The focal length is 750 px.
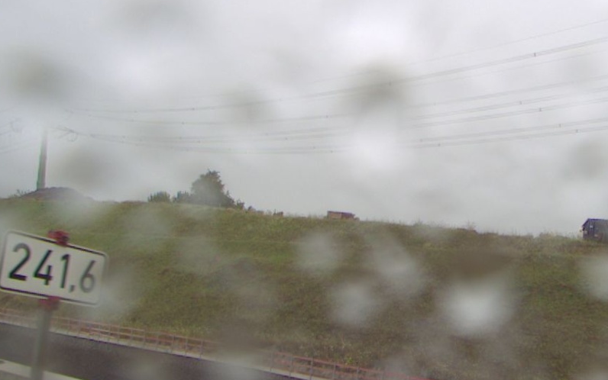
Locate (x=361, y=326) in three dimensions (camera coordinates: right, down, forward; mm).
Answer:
(4231, 9470, 53905)

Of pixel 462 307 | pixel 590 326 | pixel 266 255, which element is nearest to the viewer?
pixel 590 326

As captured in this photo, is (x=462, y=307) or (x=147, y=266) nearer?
(x=147, y=266)

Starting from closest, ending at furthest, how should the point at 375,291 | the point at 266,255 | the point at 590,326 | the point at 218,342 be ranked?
the point at 218,342 → the point at 590,326 → the point at 375,291 → the point at 266,255

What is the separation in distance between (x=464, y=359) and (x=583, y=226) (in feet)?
101

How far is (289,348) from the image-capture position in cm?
5421

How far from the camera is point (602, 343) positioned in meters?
43.0

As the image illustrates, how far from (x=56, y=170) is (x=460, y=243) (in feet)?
208

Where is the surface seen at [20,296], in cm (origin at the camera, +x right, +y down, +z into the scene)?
(-118, 44, 331)

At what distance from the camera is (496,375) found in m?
43.3

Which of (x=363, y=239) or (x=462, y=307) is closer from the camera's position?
(x=462, y=307)

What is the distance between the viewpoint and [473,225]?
67.7 m

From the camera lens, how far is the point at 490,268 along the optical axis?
5515cm

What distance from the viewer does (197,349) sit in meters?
3.54

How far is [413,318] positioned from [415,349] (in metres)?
4.41

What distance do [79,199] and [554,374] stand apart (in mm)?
42577

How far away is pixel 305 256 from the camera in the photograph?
6882 cm

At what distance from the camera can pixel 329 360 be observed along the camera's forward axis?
51291mm

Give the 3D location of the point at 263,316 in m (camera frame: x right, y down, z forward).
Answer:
(-3.09, 9.70, 60.21)

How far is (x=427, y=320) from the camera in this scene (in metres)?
51.4

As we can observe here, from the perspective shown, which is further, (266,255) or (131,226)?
(266,255)

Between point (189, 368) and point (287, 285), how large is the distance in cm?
6122

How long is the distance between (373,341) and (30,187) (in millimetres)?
49176
